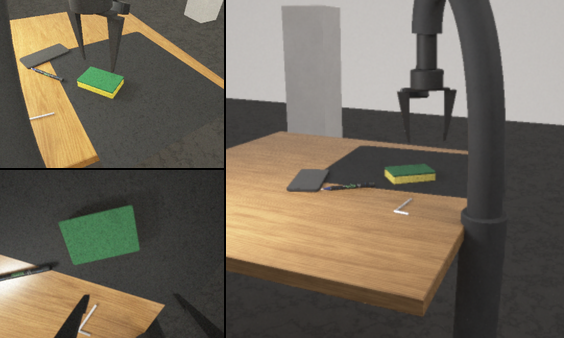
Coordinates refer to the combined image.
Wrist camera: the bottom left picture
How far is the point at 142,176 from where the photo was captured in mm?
163

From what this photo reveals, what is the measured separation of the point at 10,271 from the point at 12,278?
0.64 inches

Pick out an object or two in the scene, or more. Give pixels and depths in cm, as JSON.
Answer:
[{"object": "sponge", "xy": [100, 235], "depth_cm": 17.0}, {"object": "pen", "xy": [20, 274], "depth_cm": 20.6}, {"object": "hex key", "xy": [85, 321], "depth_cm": 25.9}]

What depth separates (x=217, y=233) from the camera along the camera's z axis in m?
0.20

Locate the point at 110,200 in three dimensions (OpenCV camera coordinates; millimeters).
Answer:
(-3, -85, 175)

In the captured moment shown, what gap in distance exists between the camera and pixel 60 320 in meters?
0.26

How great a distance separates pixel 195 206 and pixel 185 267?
114 mm

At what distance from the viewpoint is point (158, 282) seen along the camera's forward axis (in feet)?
0.76

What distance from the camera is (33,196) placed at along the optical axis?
17.0 cm

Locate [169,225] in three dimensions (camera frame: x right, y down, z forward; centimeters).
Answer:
(9.9, -5.0, 19.1)

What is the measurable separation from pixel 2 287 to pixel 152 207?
12.32 inches

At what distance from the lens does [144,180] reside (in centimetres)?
16.5

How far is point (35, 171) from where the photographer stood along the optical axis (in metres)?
0.16

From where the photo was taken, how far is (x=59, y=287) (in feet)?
0.76

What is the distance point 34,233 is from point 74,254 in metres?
0.08
